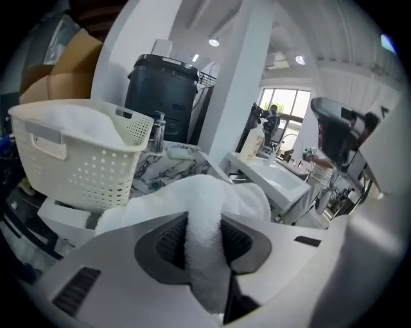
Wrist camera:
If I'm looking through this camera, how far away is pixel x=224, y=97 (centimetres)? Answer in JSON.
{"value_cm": 50.1}
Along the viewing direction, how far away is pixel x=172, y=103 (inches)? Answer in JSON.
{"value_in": 25.7}
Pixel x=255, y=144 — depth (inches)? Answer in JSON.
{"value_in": 23.2}
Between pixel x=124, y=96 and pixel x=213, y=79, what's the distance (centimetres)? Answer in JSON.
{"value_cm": 692.7}
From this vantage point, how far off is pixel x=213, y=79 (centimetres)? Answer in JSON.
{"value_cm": 527.9}
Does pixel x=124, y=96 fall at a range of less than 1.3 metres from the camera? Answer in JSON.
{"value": true}
